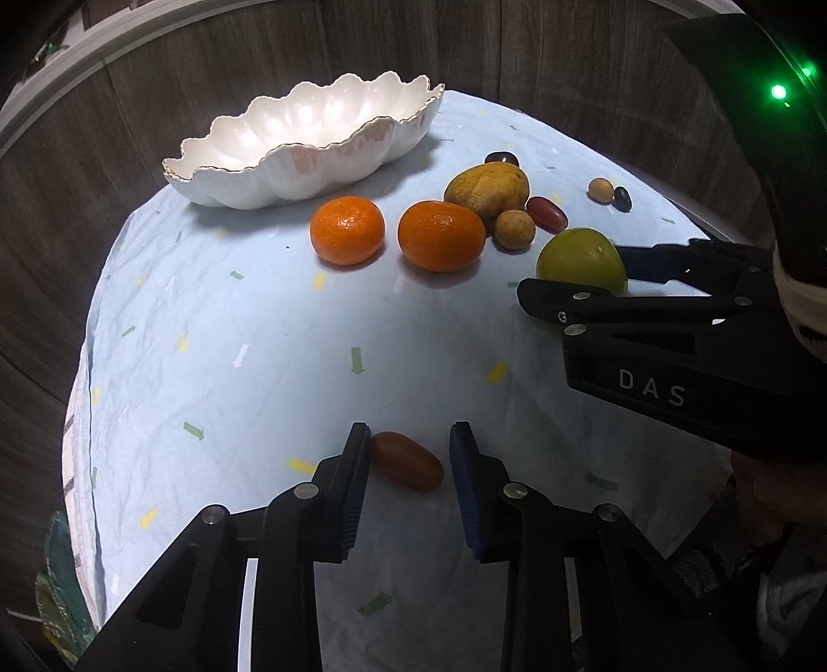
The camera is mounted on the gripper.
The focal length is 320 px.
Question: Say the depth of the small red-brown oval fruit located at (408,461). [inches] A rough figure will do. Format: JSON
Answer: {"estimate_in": 4}

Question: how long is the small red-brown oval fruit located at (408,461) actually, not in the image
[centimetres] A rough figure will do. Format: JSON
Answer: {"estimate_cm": 3}

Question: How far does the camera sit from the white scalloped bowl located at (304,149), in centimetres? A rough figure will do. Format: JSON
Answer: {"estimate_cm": 16}

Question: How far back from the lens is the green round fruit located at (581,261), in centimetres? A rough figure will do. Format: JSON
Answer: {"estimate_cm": 12}

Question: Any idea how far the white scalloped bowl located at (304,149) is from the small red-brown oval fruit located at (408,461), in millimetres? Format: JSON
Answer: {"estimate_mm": 182}

